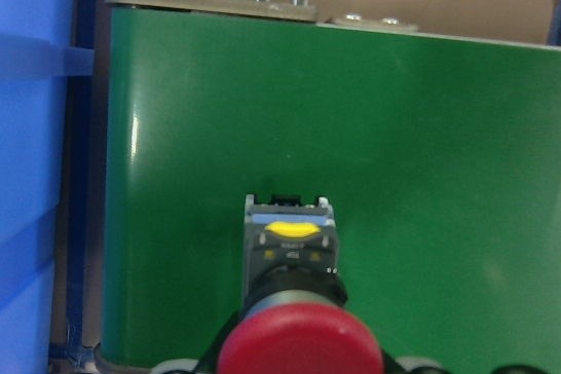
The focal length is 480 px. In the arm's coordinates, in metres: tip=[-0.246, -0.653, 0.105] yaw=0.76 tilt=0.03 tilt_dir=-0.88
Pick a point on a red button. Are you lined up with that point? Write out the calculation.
Red button: at (304, 356)
Spot straight below the gripper: (280, 292)
Gap right in the picture ≈ 0.001 m
Gap up in the picture ≈ 0.023 m, ignoring height (the point only appears below the landing spot because of the viewpoint)
Picture right, in the arm's axes = (cos(yaw), sin(yaw)) = (cos(0.76), sin(0.76)) = (0.725, 0.689)
Picture up, in the arm's axes = (-sin(yaw), cos(yaw)) = (-0.689, 0.725)
Move = gap right × picture right + gap up × picture up = 0.001 × (0.725, 0.689) + 0.023 × (-0.689, 0.725) = (-0.015, 0.017) m
New position = tip + move = (-0.246, -0.653) + (-0.015, 0.017) = (-0.261, -0.636) m
Distance to move = √((-0.015)² + 0.017²) = 0.023 m
Lined up (within 0.02 m)? 0.023 ≥ 0.02, so no
